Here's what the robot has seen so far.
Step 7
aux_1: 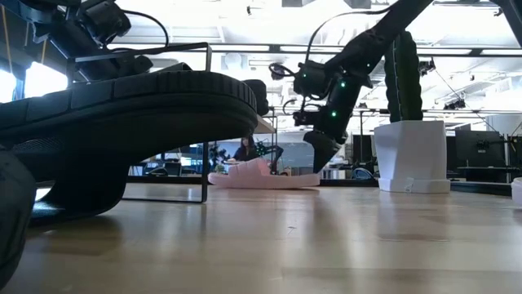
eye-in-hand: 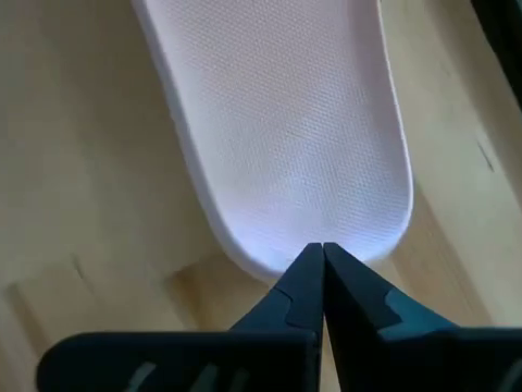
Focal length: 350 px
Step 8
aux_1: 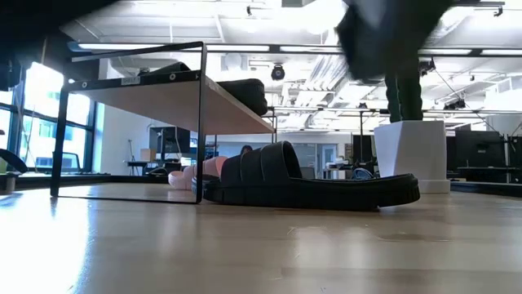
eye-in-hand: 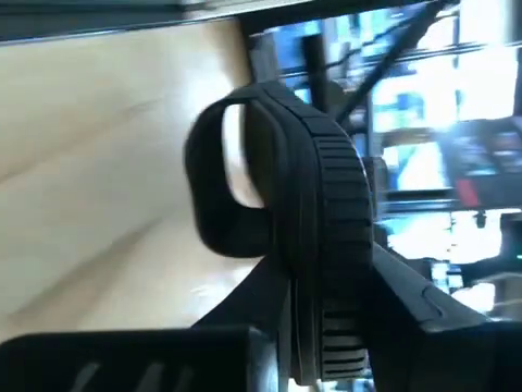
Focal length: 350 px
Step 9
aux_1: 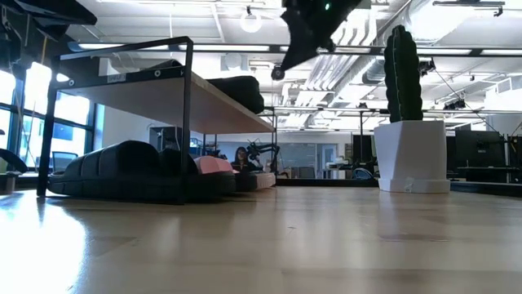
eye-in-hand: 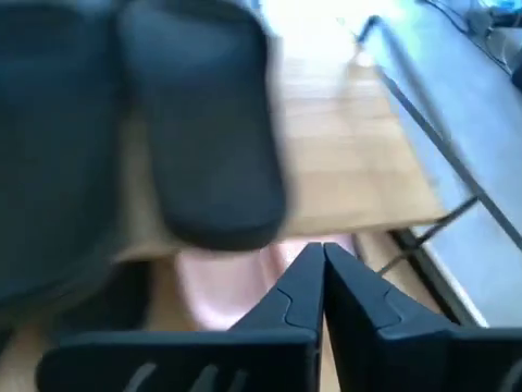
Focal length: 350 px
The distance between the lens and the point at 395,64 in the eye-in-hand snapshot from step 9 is 202.0 cm.
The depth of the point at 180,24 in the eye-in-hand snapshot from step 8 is 29.6 cm.
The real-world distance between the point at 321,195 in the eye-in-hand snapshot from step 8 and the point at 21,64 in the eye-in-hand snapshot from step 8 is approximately 15.5 cm.
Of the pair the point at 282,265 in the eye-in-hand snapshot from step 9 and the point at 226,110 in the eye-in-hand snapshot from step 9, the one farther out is the point at 282,265 in the eye-in-hand snapshot from step 9.
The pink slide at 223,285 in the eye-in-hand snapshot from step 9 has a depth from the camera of 31.3 cm.
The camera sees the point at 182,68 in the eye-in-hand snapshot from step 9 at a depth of 23.2 cm.
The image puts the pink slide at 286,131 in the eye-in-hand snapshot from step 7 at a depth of 13.5 cm.
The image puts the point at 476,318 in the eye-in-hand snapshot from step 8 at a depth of 5.9 cm.
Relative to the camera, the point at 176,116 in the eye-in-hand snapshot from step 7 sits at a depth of 12.7 cm.
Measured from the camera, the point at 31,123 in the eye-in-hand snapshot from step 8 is 16.7 cm away.
